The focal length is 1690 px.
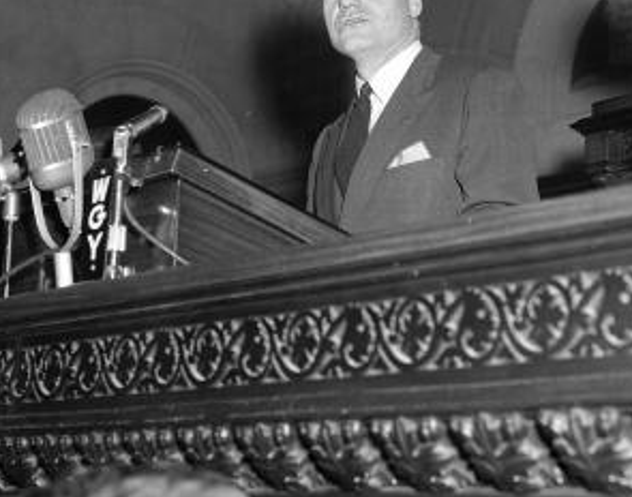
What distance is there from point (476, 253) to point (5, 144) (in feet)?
28.4

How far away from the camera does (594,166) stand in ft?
22.7

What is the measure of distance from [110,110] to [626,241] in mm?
9676

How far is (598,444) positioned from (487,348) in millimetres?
190

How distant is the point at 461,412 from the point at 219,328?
18.7 inches

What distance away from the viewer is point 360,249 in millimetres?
2109

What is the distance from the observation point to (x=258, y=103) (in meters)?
11.3

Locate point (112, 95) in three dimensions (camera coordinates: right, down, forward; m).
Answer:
(-1.30, -0.98, 10.81)

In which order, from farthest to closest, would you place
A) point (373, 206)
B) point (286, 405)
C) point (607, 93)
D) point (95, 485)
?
point (607, 93), point (373, 206), point (286, 405), point (95, 485)

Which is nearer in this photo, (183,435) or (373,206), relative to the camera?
(183,435)

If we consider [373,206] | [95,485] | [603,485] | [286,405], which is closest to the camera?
[95,485]

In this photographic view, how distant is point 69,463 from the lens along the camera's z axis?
2.59 meters

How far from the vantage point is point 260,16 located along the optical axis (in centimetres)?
1139

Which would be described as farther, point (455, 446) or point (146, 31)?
point (146, 31)

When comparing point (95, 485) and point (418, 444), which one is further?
point (418, 444)

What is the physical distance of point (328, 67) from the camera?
10822 millimetres

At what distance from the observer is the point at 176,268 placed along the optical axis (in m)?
2.41

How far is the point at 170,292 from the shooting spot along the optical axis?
239 centimetres

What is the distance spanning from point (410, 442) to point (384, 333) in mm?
140

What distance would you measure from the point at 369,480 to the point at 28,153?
1109 mm

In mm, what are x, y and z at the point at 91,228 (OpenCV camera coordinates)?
(-393, -36, 2969)

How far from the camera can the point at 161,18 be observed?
36.0 feet

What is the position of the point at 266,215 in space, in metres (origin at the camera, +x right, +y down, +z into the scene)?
(-0.08, -0.05, 2.75)
